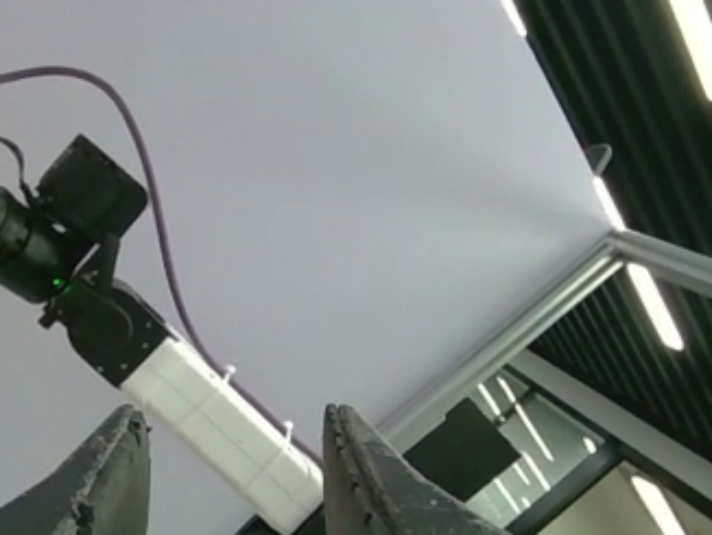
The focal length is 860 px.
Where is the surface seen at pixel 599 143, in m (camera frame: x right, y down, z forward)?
(0.956, -0.492, 3.592)

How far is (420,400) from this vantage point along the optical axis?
3.533 feet

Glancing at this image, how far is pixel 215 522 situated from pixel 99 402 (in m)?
0.225

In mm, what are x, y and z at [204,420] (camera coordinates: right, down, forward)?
(-113, 113, 622)

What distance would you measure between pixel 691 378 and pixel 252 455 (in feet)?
13.474

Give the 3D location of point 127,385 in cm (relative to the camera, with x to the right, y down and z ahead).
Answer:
(-16.4, 8.5, 59.7)

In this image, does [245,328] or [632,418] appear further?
[632,418]

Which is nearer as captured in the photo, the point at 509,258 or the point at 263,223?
the point at 263,223

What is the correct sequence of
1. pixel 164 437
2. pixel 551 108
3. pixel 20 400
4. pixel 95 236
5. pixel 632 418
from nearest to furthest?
1. pixel 95 236
2. pixel 20 400
3. pixel 164 437
4. pixel 551 108
5. pixel 632 418

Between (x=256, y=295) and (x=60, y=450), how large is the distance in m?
0.279

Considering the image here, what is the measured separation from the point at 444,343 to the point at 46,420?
19.04 inches

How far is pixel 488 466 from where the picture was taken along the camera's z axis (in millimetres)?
1244

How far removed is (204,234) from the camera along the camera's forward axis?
89.7 centimetres

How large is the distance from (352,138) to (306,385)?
293 millimetres

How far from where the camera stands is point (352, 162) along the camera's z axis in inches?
37.05

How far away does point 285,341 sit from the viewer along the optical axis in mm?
978

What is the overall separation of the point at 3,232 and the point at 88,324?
0.281 ft

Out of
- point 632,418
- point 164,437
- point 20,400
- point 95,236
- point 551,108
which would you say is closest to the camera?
point 95,236

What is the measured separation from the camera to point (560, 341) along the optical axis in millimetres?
5070

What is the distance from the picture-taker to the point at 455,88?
37.94 inches

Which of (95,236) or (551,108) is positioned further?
(551,108)

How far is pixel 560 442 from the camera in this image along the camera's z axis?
16.507ft

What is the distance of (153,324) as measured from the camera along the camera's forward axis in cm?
59.8
